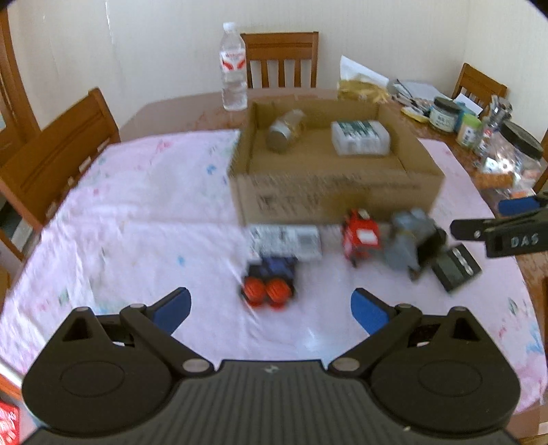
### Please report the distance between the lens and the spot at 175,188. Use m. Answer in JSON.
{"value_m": 0.365}

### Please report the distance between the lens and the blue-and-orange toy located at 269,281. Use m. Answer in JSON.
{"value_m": 0.228}

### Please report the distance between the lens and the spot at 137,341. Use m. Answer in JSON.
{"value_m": 0.072}

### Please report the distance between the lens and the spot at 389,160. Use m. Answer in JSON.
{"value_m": 0.363}

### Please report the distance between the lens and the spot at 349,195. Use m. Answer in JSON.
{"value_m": 0.264}

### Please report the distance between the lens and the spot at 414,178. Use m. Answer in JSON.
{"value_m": 0.244}

